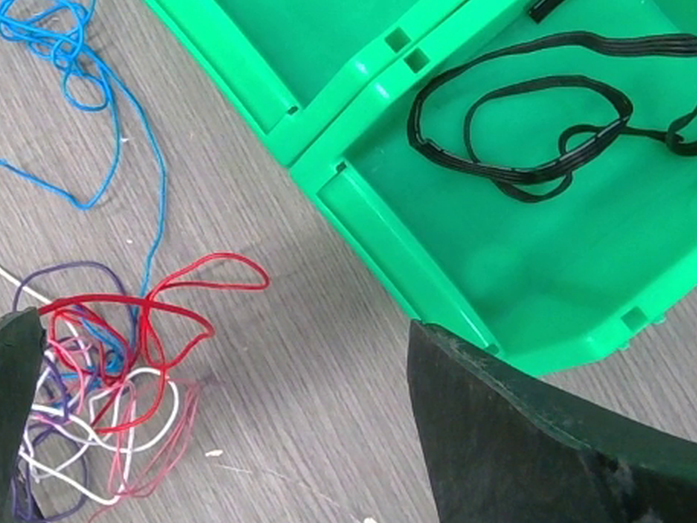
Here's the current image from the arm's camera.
Q1. Which one is less deep in the scene, point 619,510 or point 25,154?
A1. point 619,510

Q2. Can you tell me which is farther away, point 615,310 or point 516,324?
A2. point 516,324

Q3. Camera-to-point 60,87 range? Answer in cm. Roughly is fine.
A3. 31 cm

Q4. how far away is point 365,423 from the camera in this shot
Answer in cm. Roughly is fine.
A4. 32 cm

Q5. is point 449,270 further away than 21 cm from cam
Return a boolean.
A5. true

Q6. How far is point 516,324 from point 619,510? Answer in cm. Roughly is fine.
A6. 22 cm

Q7. dist point 60,87 to point 25,154? Answer in cm. Roughly is fine.
A7. 4 cm

